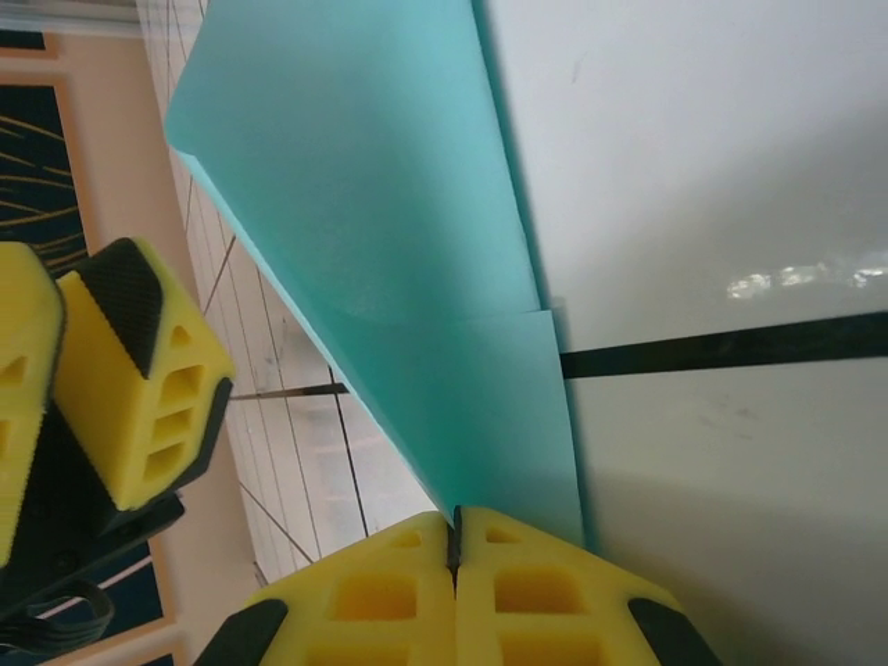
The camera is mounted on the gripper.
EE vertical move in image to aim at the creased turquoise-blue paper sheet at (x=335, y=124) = Up
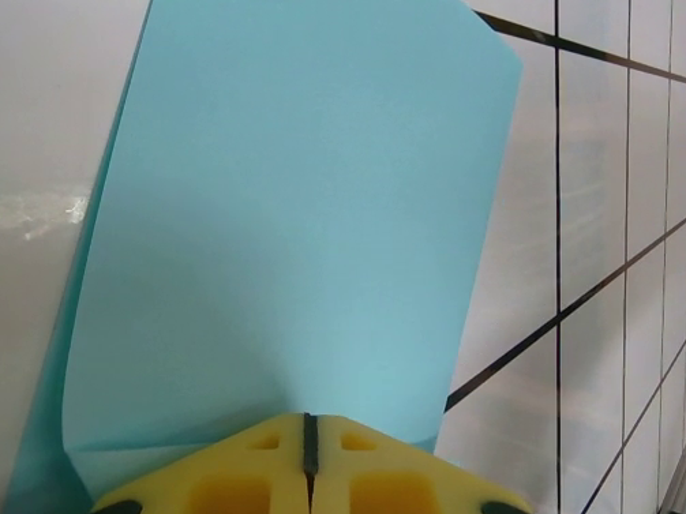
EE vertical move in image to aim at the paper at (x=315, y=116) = Up
